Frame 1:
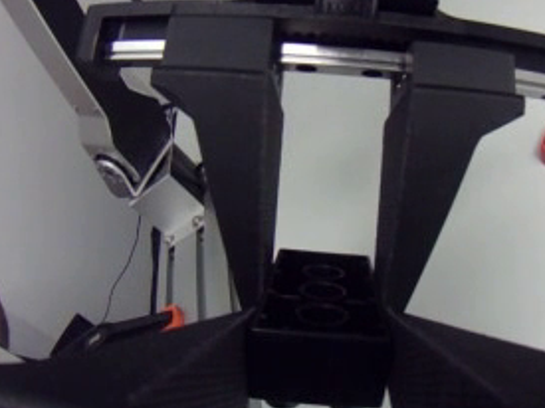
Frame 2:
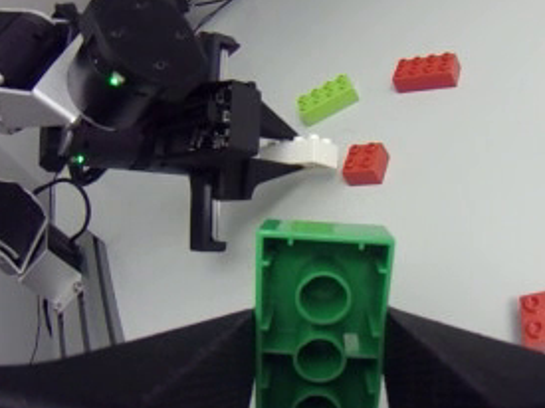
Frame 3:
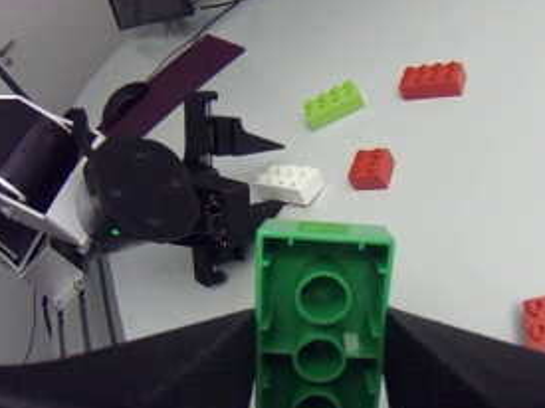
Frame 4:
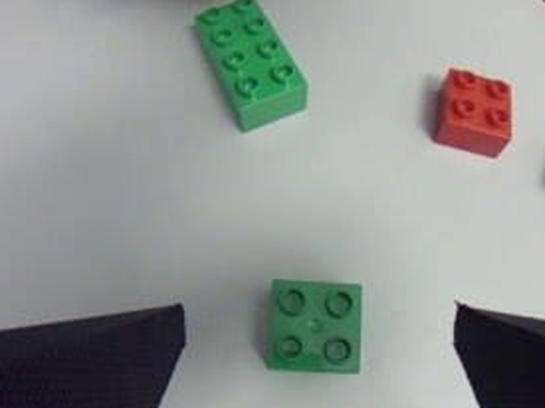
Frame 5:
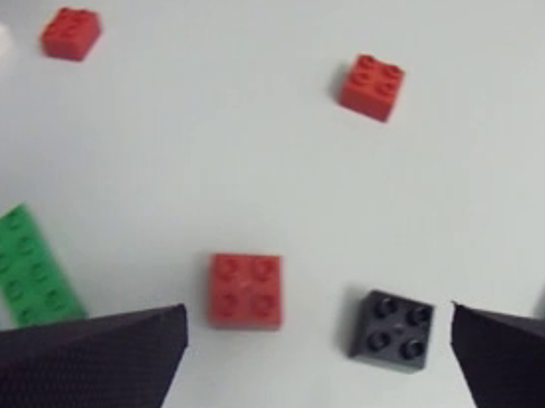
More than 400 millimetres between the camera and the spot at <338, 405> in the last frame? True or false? false
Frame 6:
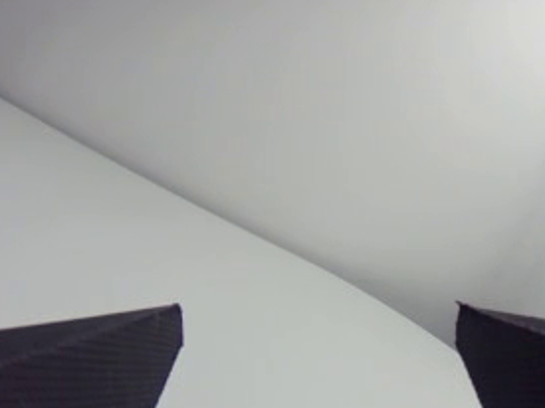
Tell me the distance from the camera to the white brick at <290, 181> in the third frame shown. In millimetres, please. As far as I can tell, the white brick at <290, 181> in the third frame shown is 409 millimetres from the camera.
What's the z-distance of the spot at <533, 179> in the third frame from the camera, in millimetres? Measured from the camera, the spot at <533, 179> in the third frame is 299 millimetres away.
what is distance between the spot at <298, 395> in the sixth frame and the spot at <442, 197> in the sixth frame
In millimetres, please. The estimated distance from the spot at <442, 197> in the sixth frame to the spot at <298, 395> in the sixth frame is 509 millimetres.
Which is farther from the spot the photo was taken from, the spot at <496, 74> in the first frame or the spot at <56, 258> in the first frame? Between the spot at <496, 74> in the first frame and the spot at <56, 258> in the first frame, the object deeper in the scene is the spot at <56, 258> in the first frame.
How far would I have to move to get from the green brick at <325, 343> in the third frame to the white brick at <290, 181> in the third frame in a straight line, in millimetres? distance from the green brick at <325, 343> in the third frame to the white brick at <290, 181> in the third frame is roughly 304 millimetres
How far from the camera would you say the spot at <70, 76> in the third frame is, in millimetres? The distance from the camera to the spot at <70, 76> in the third frame is 2569 millimetres.
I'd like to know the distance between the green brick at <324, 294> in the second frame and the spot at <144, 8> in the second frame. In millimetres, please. Measured point to point, the green brick at <324, 294> in the second frame and the spot at <144, 8> in the second frame are 189 millimetres apart.
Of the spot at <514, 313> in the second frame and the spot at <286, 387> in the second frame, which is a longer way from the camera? As for the spot at <514, 313> in the second frame and the spot at <286, 387> in the second frame, the farther away is the spot at <514, 313> in the second frame.
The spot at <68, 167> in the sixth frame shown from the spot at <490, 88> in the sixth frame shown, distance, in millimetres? Measured in 3D, the distance from the spot at <68, 167> in the sixth frame shown to the spot at <490, 88> in the sixth frame shown is 725 millimetres.
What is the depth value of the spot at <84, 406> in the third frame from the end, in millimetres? The spot at <84, 406> in the third frame from the end has a depth from the camera of 69 millimetres.
